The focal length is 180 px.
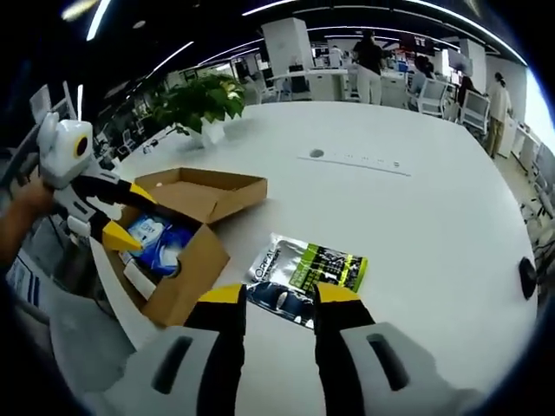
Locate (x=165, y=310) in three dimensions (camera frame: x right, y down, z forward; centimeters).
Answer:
(-14.5, 13.6, 17.2)

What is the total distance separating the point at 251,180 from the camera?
1.184 feet

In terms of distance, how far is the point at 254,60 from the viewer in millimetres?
4520

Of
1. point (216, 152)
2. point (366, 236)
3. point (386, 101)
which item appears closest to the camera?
point (366, 236)

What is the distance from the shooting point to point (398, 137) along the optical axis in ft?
1.53

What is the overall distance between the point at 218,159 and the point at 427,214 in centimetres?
58.8

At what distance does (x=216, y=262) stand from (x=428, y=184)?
0.46 m

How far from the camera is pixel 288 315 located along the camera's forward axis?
20.6 centimetres

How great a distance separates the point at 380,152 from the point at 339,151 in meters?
0.12

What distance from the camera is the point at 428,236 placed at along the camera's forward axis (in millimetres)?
230

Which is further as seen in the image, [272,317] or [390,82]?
[390,82]

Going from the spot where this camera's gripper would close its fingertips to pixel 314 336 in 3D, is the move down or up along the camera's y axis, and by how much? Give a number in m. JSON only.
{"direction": "down", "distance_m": 0.107}

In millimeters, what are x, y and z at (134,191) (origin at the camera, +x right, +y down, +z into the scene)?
(-190, -17, 187)

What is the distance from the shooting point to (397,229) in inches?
10.17

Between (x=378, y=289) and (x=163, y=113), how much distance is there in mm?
803

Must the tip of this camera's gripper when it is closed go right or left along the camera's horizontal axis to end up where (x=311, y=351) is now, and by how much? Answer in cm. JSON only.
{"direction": "right", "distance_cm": 2.9}

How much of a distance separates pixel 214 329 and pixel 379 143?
558 mm

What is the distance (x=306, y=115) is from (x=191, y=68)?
6.54m

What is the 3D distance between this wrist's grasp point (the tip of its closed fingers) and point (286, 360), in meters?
0.14

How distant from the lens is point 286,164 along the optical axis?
45.6 centimetres

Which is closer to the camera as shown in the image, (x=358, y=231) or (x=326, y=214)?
(x=358, y=231)

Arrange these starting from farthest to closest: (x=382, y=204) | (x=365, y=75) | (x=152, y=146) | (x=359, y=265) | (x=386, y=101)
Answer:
(x=386, y=101) > (x=365, y=75) > (x=152, y=146) > (x=382, y=204) > (x=359, y=265)

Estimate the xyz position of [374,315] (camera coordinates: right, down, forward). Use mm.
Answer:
(123, 141, 180)

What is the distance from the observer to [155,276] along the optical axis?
214 mm

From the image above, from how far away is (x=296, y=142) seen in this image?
1.751 feet

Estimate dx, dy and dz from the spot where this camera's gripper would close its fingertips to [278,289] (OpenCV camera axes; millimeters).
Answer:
(-11, 62, 106)

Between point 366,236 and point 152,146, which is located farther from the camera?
point 152,146
